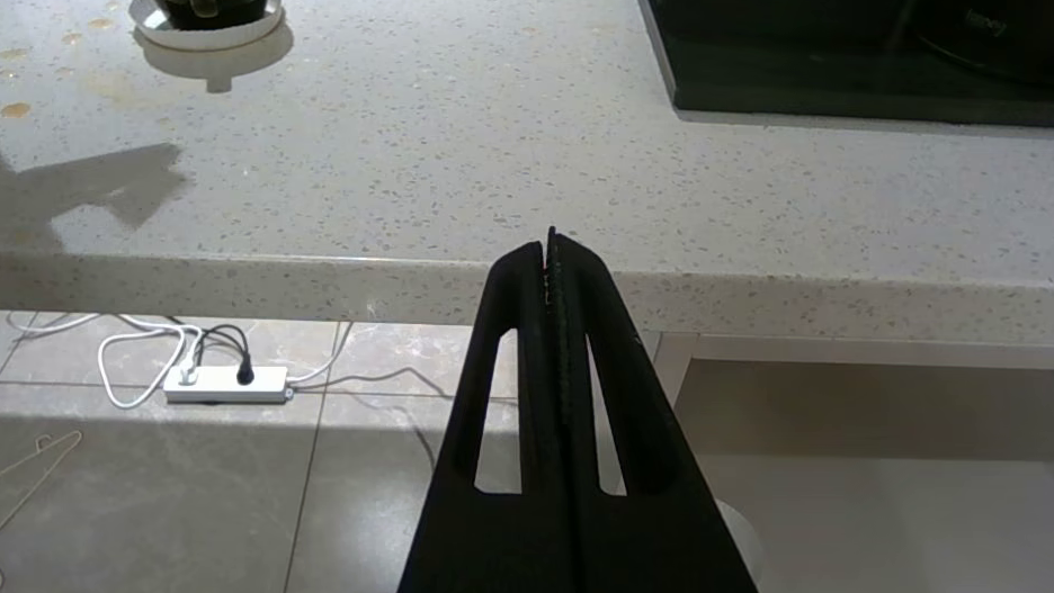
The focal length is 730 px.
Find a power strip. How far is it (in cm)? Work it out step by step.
Position in the image: (216, 388)
Opposite edges: (163, 384), (286, 384)
Span in the image = 286 - 163 = 123 px
Actual span ≈ 22.1 cm
Depth = focal length × actual span / span in the image = 730 × 22.1 / 123 = 131.2 cm
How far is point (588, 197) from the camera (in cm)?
35.1
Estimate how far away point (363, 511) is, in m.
1.156
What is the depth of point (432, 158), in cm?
37.2
